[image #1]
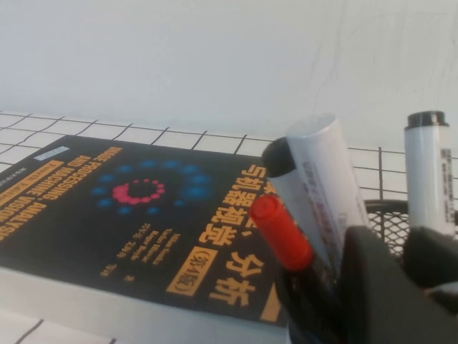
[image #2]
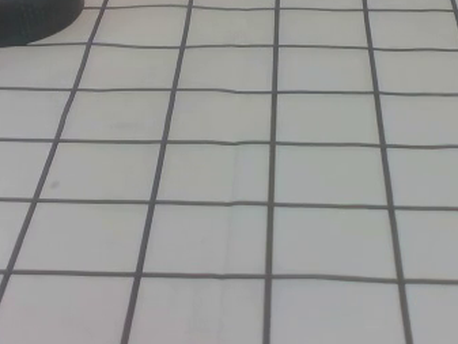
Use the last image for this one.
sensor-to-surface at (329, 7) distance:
44 centimetres
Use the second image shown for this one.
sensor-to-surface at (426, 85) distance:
38 centimetres
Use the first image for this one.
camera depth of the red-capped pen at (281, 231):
11 centimetres
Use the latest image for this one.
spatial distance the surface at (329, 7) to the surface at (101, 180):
17 centimetres
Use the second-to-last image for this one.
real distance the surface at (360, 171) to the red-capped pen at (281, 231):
31 centimetres
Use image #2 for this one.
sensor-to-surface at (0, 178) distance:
34 centimetres
